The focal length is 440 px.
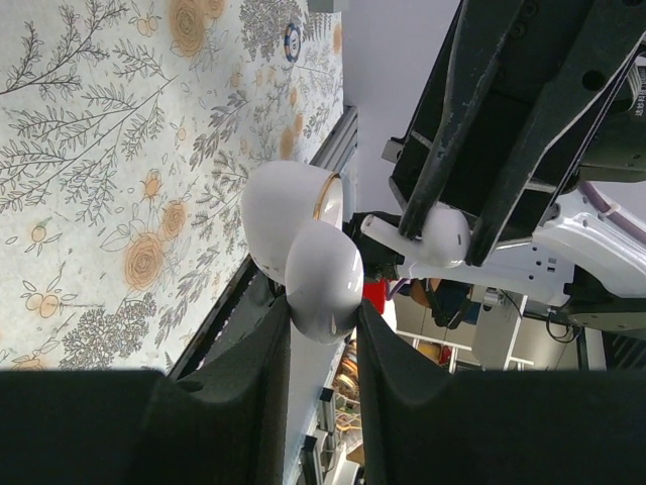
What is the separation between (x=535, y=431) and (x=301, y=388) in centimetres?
78.3

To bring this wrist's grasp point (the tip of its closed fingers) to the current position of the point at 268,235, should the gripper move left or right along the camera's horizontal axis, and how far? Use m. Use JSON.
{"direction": "left", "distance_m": 0.018}

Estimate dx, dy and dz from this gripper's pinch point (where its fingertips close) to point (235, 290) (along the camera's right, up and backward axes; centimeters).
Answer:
(-9.3, -3.0, -31.1)

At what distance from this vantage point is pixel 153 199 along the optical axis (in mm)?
311

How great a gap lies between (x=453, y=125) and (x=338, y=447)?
3.625 ft

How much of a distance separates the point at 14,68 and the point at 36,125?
0.027m

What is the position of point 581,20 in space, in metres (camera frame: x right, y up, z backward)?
(0.092, 0.078, -0.150)

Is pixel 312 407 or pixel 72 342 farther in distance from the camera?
pixel 312 407

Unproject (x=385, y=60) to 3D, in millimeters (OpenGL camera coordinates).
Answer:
(105, 306, -727)

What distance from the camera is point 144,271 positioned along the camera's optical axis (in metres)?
0.315

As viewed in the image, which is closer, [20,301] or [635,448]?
[635,448]

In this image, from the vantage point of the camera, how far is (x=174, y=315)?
0.360m

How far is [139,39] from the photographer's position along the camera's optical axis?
27.1 cm

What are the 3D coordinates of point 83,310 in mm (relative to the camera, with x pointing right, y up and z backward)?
(-146, -41, -265)

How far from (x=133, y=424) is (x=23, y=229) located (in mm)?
228

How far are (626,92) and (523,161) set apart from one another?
5.79 inches

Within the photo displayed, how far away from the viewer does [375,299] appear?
107.3 cm

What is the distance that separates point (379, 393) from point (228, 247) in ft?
1.196

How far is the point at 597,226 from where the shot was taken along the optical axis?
350 millimetres

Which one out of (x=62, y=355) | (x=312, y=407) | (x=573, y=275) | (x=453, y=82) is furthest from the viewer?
(x=312, y=407)

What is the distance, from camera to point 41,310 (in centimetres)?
23.8

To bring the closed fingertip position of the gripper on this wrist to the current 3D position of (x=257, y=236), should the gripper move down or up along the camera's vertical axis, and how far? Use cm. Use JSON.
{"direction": "up", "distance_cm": 2.2}

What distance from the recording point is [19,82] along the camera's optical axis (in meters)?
0.205

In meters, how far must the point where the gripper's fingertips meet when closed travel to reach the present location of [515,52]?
0.114

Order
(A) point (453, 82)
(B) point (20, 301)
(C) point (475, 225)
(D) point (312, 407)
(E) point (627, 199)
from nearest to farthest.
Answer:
1. (C) point (475, 225)
2. (A) point (453, 82)
3. (B) point (20, 301)
4. (E) point (627, 199)
5. (D) point (312, 407)

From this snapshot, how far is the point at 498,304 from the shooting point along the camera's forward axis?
1120 mm

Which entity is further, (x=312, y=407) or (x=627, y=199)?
(x=312, y=407)
